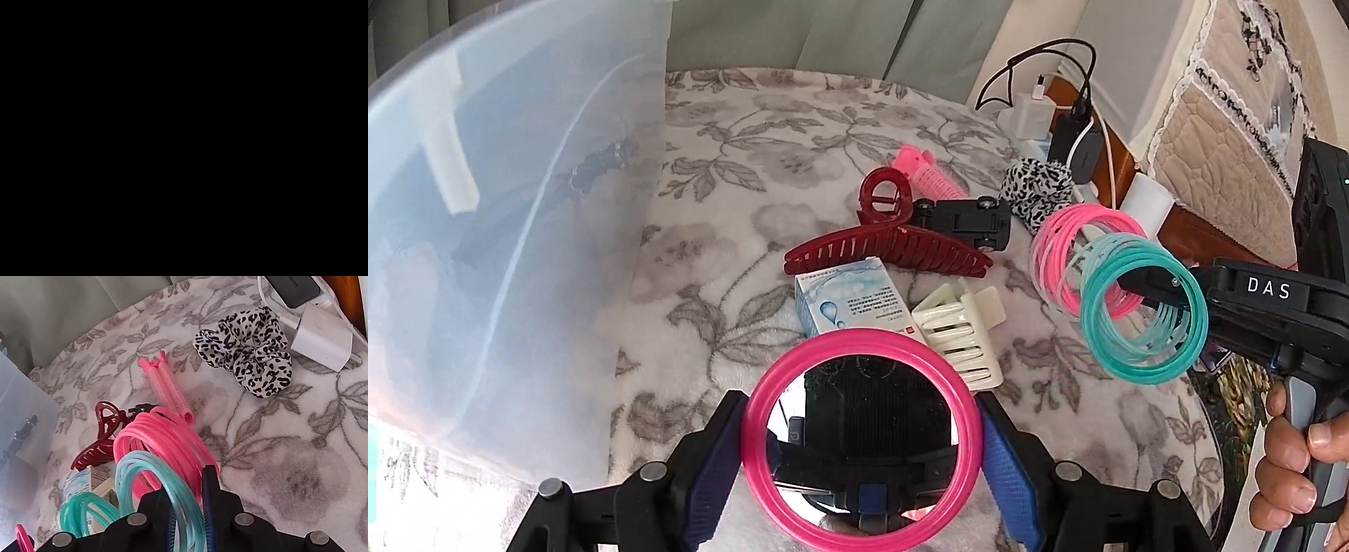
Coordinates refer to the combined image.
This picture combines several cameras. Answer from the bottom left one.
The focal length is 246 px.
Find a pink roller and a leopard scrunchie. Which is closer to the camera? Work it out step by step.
Pink roller: pixel (168, 381), depth ≈ 25.4 cm
Leopard scrunchie: pixel (246, 351), depth ≈ 21.7 cm
Depths: 21.7 < 25.4
Answer: leopard scrunchie
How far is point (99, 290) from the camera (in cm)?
39.7
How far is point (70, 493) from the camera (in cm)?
22.6
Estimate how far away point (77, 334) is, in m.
0.472
